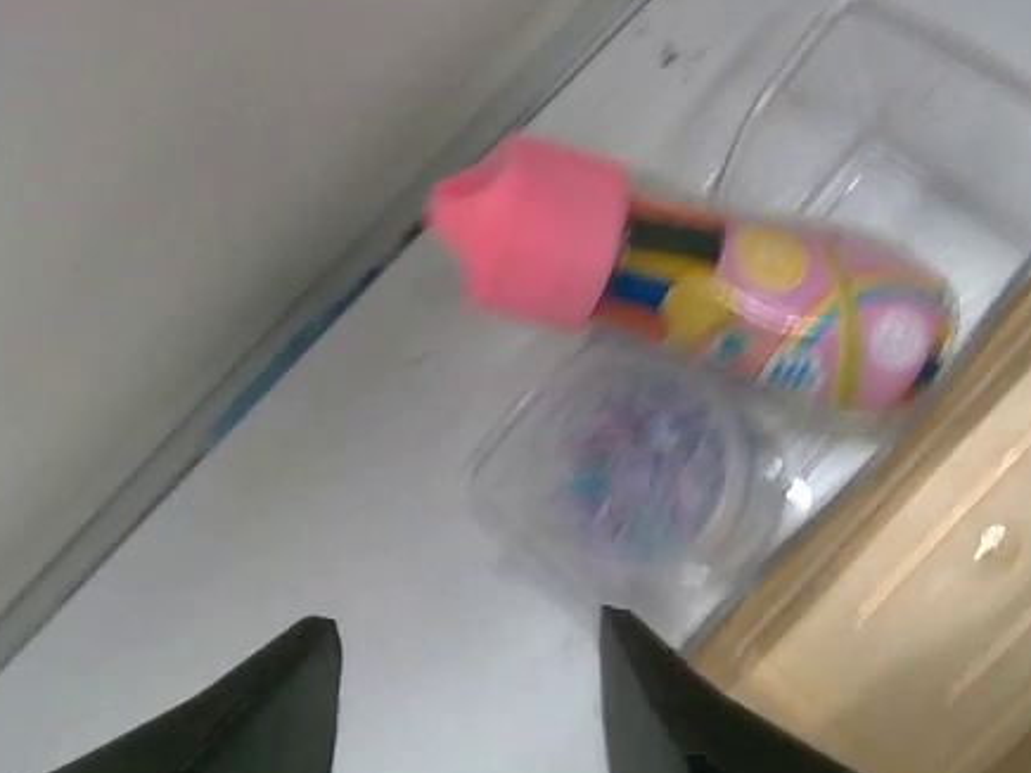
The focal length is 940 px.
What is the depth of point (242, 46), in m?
0.26
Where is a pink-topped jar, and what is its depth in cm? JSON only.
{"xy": [821, 314], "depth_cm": 22.2}
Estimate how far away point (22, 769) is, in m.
0.41
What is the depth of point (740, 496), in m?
0.28
